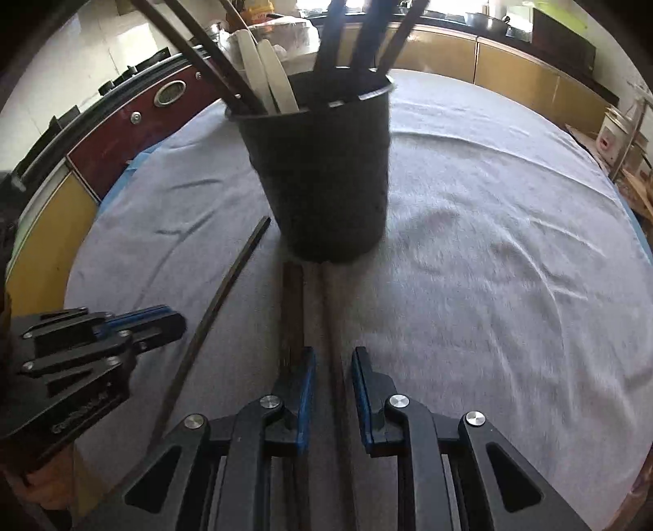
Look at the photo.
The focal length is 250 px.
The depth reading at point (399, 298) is 14.4 cm.
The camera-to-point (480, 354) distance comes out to 12.1 cm.
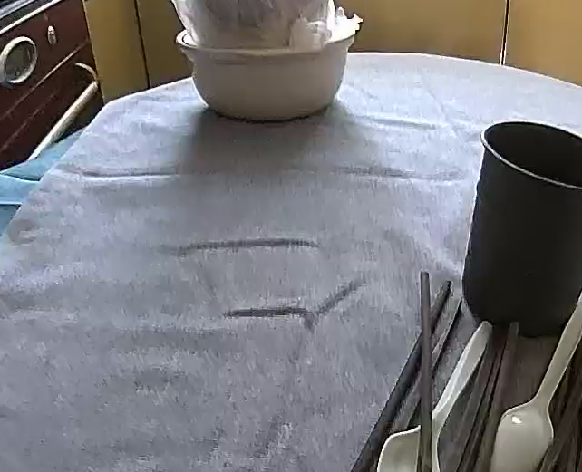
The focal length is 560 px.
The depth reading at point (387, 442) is 23.2 cm.
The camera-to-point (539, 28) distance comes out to 121.7 cm.
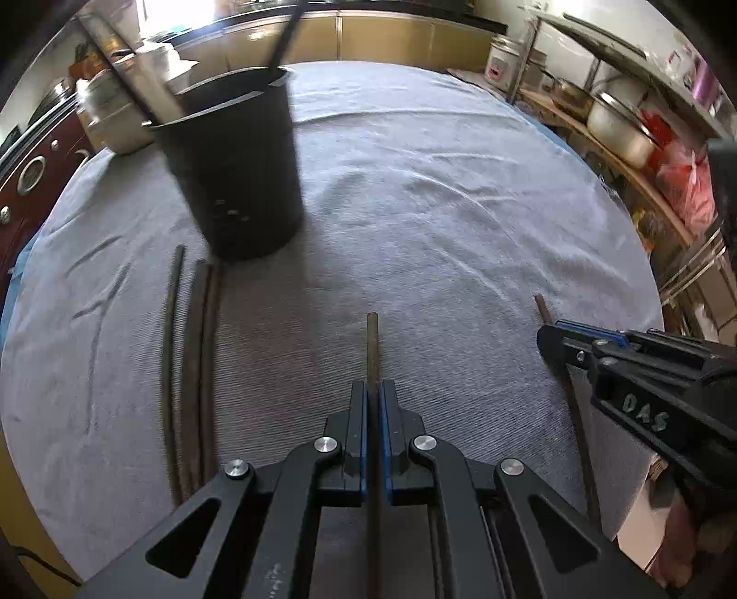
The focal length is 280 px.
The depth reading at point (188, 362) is 13.4 cm.
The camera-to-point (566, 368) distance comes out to 14.4 cm.
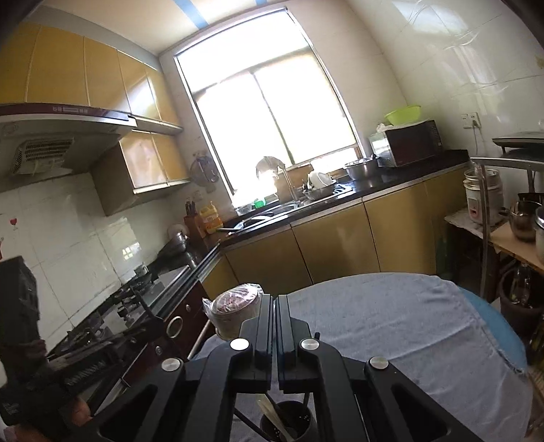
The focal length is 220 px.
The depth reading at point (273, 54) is 154.0 cm.
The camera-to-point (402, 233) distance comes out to 115.3 cm.
